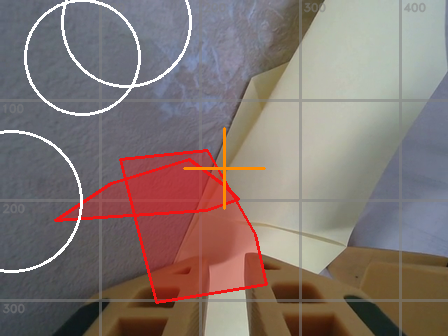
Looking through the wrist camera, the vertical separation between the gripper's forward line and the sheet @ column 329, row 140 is 31 mm up.
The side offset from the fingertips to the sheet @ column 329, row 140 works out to 44 mm to the right.
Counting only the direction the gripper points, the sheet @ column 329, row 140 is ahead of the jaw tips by 39 mm.
